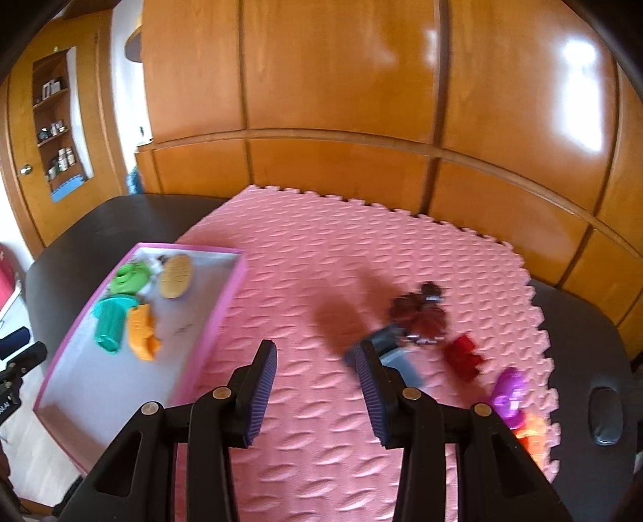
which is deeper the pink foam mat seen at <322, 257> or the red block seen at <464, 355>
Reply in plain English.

Between the pink foam mat seen at <322, 257> and the red block seen at <464, 355>, the more distant from the lens is the pink foam mat.

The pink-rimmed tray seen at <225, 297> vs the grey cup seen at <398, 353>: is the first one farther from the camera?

yes

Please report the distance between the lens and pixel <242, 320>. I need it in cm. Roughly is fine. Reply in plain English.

The z-distance from the camera to pixel <242, 320> is 26 cm.

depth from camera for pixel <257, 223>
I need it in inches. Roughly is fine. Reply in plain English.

The camera sees pixel <257, 223> at a depth of 16 in.

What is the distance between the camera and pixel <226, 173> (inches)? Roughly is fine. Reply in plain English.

Pixel <226, 173> appears at a camera distance of 21 in.

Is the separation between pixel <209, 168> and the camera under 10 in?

no

